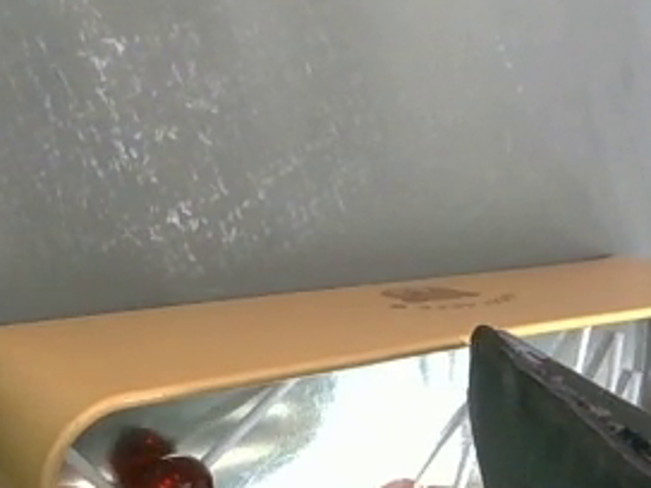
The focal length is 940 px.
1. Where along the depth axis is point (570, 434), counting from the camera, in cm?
About 11.1 cm.
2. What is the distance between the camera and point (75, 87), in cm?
About 16.2 cm.
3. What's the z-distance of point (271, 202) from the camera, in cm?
About 19.1 cm.
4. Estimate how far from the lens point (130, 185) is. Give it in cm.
About 17.1 cm.
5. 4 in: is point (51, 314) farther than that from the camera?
Yes.
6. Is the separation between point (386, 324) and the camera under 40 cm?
Yes.
